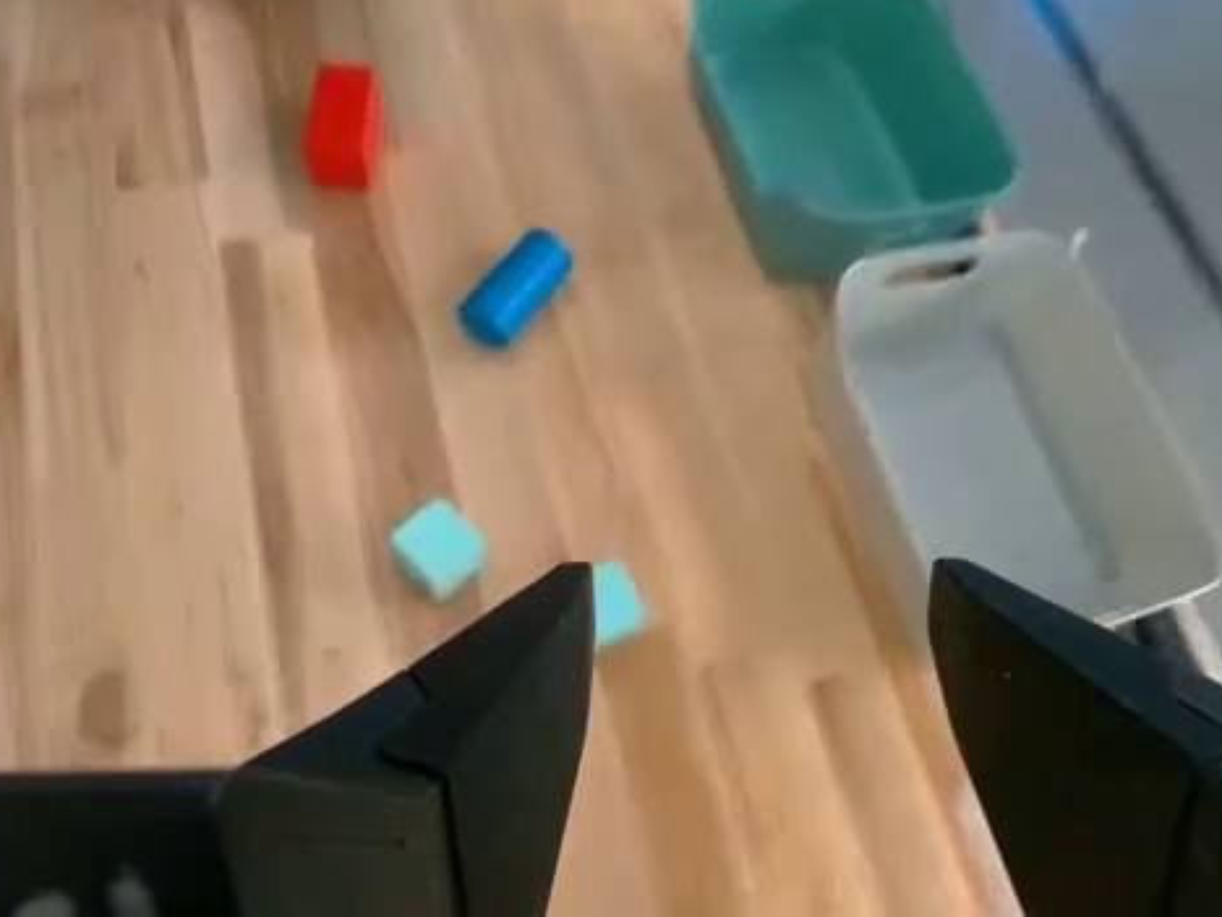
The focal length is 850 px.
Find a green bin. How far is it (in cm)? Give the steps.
Pixel: (865, 150)
Opposite edges: (716, 144), (960, 59)
Apparent size = sqrt((960 - 716)^2 + (144 - 59)^2) = 258 px
True size ≈ 15.0 cm
Depth = focal length * true size / apparent size = 850 * 15.0 / 258 = 49.4 cm
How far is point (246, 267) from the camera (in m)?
0.425
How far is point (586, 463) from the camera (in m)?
0.422
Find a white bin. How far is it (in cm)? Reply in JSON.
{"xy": [1009, 461], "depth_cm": 47.6}
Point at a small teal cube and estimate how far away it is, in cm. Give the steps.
Pixel: (434, 539)
Opposite edges: (413, 517), (465, 580)
Apparent size = sqrt((465 - 413)^2 + (580 - 517)^2) = 82 px
True size ≈ 3.5 cm
Depth = focal length * true size / apparent size = 850 * 3.5 / 82 = 36.3 cm
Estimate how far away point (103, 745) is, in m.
0.331
